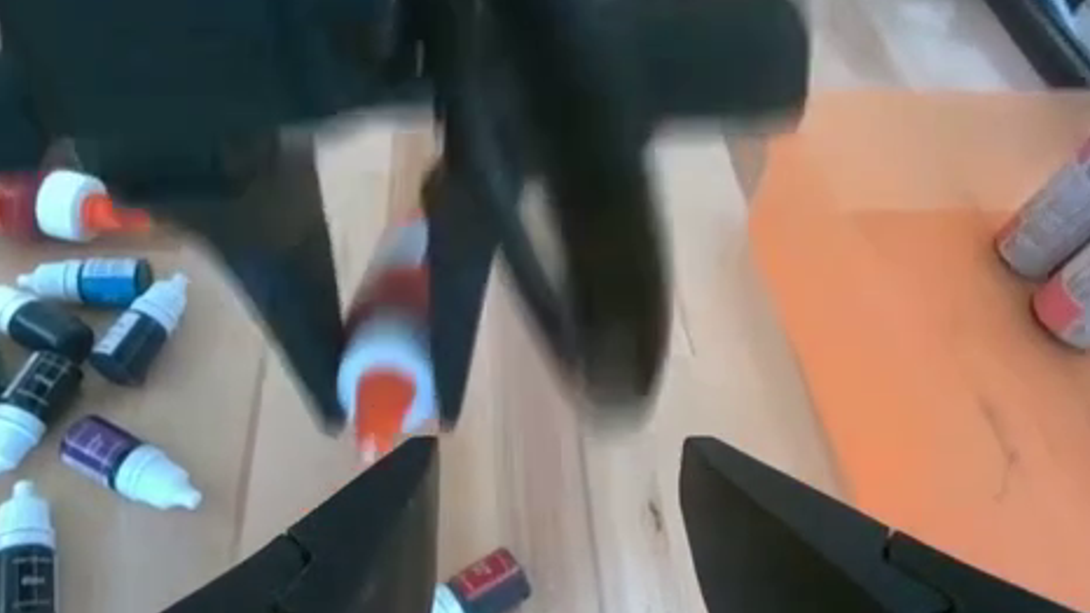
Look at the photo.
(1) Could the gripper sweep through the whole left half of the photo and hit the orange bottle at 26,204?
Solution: yes
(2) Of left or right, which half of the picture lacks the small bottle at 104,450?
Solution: right
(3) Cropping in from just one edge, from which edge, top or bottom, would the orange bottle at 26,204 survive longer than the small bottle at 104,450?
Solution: bottom
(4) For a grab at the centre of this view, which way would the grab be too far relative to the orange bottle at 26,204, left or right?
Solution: right
